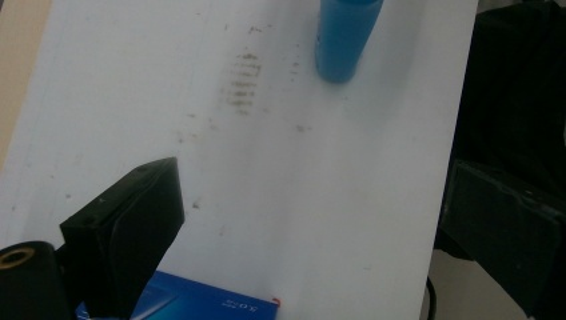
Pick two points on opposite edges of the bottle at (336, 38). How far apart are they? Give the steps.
Physical span ≈ 4.2 cm
Endpoints: (316, 36), (365, 42)
Apparent span = √((365 − 316)² + (42 − 36)²) = 49 px
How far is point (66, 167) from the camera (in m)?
0.340
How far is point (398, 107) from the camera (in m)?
0.317
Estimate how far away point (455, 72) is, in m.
0.316
